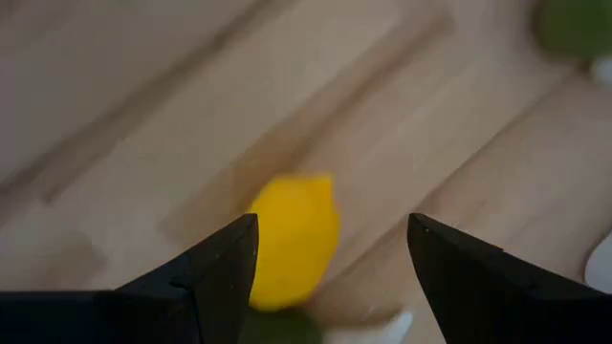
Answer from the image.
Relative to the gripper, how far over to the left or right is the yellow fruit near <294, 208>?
1.7 cm to the left
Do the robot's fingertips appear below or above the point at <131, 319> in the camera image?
above
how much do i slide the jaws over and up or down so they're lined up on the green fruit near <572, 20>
13.5 cm to the right / 7.8 cm up
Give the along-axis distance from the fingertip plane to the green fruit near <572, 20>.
9.2 cm
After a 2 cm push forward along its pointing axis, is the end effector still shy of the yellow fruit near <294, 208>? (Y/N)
Y
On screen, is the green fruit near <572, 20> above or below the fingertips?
above
